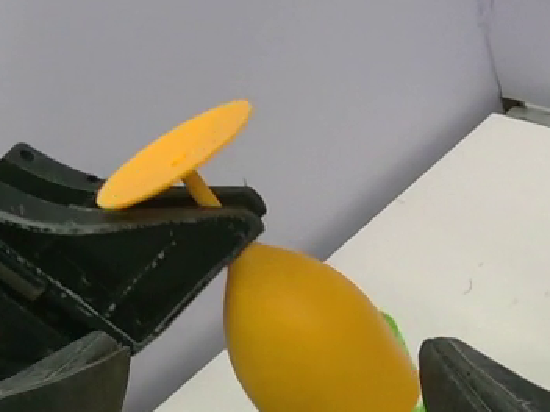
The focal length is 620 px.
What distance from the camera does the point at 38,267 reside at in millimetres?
257

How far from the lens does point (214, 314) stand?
33.07 inches

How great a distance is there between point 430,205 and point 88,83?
473 millimetres

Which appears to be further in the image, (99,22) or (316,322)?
(99,22)

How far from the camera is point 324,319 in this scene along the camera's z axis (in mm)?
269

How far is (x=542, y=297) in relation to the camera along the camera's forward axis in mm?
658

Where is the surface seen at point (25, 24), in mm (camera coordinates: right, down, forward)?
(-239, -173, 607)

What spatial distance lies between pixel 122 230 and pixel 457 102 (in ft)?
2.535

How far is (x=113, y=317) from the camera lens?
0.878 feet

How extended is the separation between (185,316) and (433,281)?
0.328 metres

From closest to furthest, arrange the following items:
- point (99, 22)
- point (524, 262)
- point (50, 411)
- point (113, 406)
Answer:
1. point (50, 411)
2. point (113, 406)
3. point (99, 22)
4. point (524, 262)

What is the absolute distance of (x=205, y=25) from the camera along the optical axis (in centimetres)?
69.8

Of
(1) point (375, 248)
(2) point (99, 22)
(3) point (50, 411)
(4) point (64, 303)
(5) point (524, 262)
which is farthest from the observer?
(1) point (375, 248)

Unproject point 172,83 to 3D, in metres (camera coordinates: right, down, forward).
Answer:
(-0.114, -0.135, 0.701)

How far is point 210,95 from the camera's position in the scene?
73.0 cm

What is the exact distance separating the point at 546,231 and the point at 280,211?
1.104ft

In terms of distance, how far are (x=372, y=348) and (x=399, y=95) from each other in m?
0.648

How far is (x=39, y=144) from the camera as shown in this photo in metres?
0.651

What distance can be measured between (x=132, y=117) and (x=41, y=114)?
3.78 inches

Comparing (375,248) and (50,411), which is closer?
(50,411)

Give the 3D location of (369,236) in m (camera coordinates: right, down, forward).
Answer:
(0.132, 0.044, 0.858)

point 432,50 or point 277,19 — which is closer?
point 277,19

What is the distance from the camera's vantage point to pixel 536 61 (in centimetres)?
86.7
